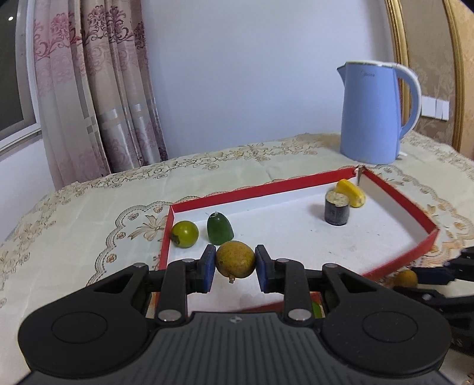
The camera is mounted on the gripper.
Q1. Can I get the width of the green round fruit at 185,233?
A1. Approximately 35 millimetres.

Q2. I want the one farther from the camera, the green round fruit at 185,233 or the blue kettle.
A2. The blue kettle.

